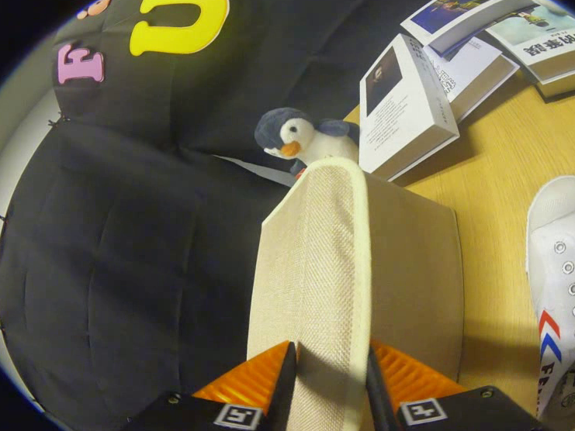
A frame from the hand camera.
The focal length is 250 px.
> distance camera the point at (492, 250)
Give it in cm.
18 cm
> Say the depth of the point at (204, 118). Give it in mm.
857 mm
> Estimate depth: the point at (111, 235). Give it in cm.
82 cm
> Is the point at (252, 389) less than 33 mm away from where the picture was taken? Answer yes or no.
no
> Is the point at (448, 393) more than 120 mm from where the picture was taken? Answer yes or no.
no
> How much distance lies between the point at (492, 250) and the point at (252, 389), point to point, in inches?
9 in
